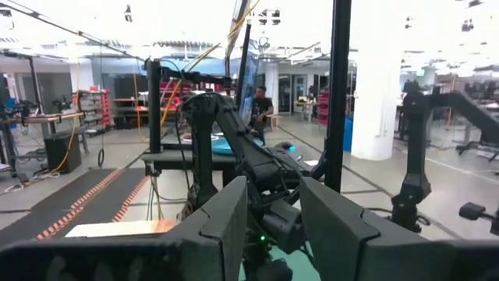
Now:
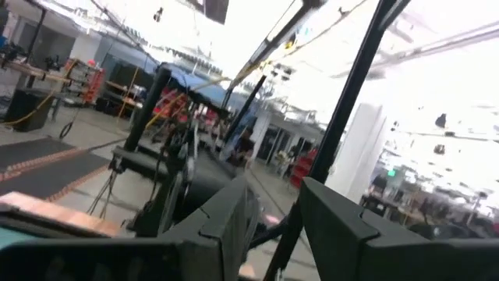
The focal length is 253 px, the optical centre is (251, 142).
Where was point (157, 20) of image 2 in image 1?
[130, 20]
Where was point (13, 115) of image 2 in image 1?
[53, 162]
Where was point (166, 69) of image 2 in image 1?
[153, 62]
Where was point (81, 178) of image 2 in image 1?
[132, 192]
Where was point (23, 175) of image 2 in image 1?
[86, 208]
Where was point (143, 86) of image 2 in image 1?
[146, 89]
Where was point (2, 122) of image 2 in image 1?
[48, 172]
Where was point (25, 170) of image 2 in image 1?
[85, 204]
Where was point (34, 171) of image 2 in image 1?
[93, 201]
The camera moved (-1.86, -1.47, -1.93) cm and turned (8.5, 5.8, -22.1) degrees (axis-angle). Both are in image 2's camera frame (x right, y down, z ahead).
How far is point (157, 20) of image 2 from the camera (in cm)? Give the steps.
Same point in image 1: (130, 20)
Lens distortion: small
With the camera's turn undone = (130, 20) rotated by (-8.5, -5.8, 22.1) degrees = (155, 19)
Shift in x = 155 − 157 = -2 px, too small to triangulate
Depth ≈ 459.8 cm
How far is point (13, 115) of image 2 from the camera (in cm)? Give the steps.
Same point in image 1: (53, 162)
Lens distortion: small
With the camera's turn undone = (53, 162) rotated by (-8.5, -5.8, 22.1) degrees = (9, 114)
Shift in x = 9 − 13 = -4 px, too small to triangulate
Depth ≈ 326.5 cm
